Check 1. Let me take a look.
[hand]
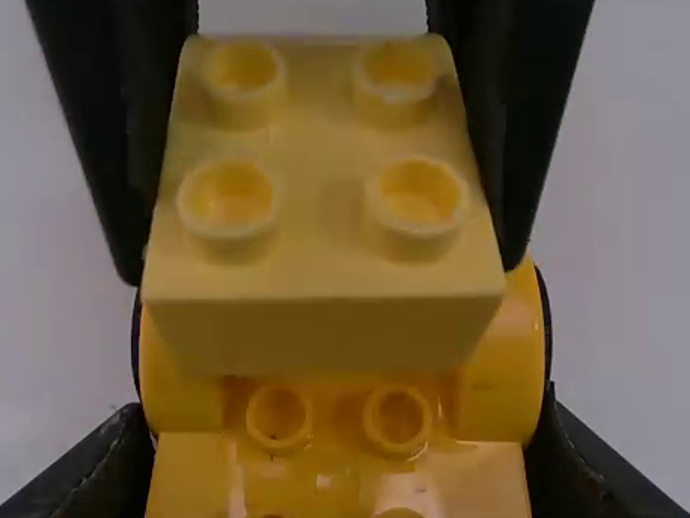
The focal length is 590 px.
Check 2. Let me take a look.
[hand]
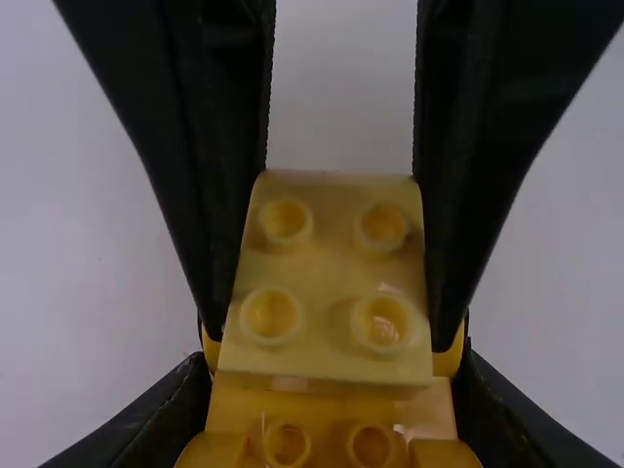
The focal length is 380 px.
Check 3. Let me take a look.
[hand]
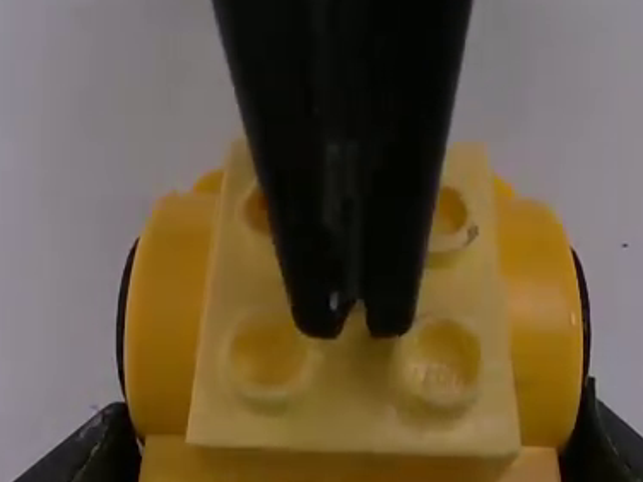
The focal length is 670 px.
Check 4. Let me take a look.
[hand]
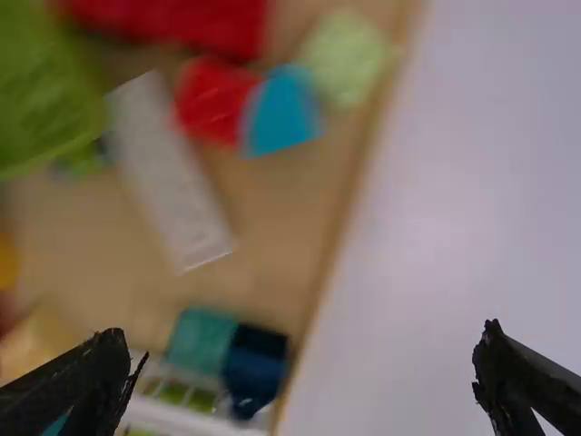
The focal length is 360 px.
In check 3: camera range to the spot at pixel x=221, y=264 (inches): 3.0
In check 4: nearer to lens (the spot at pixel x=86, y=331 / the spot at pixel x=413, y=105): spot at pixel x=413, y=105
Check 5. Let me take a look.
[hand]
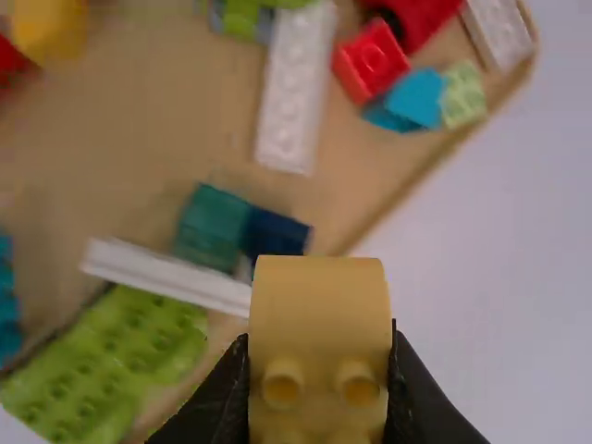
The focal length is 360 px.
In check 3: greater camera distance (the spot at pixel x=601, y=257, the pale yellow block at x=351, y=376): spot at pixel x=601, y=257
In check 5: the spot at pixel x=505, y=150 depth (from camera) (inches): 10.1
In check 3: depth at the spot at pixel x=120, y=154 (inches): 4.9
